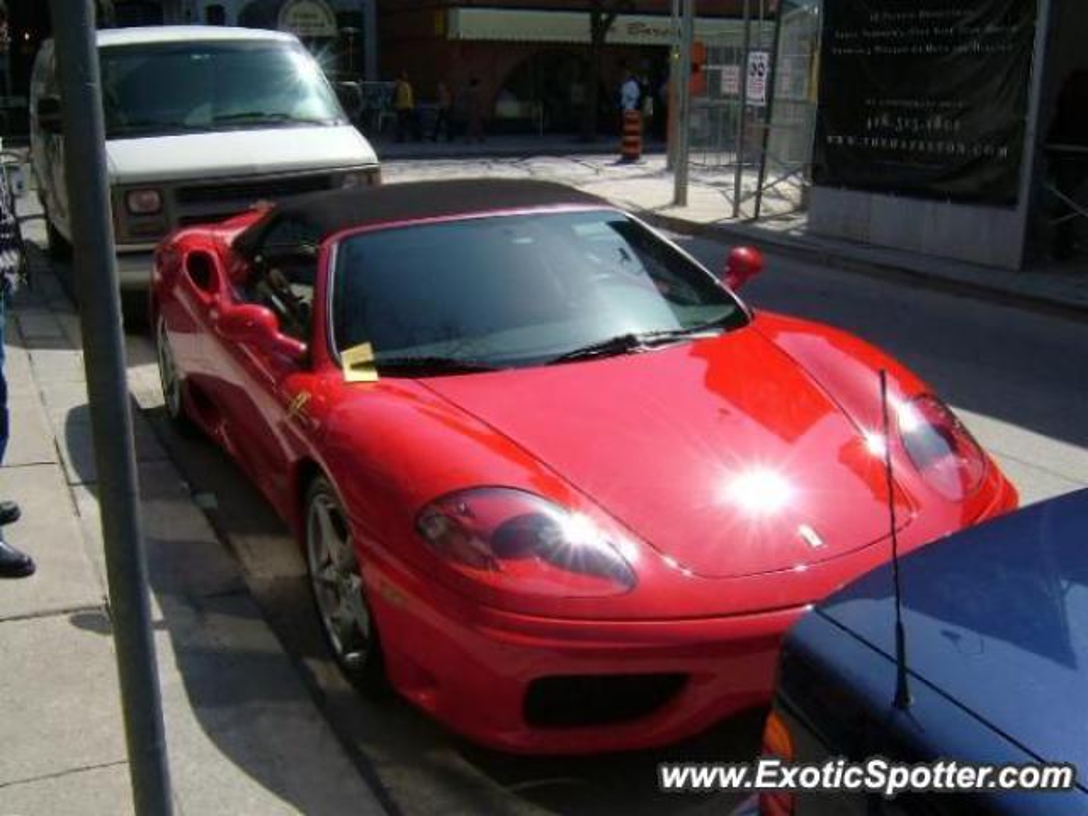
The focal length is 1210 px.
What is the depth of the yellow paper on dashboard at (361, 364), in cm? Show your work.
Edges: (359, 343), (359, 382)
Real size ≈ 12.7 cm
Size in pixels = 382 - 343 = 39 px
Distance = focal length × real size / size in pixels = 1210 × 12.7 / 39 = 394.0 cm
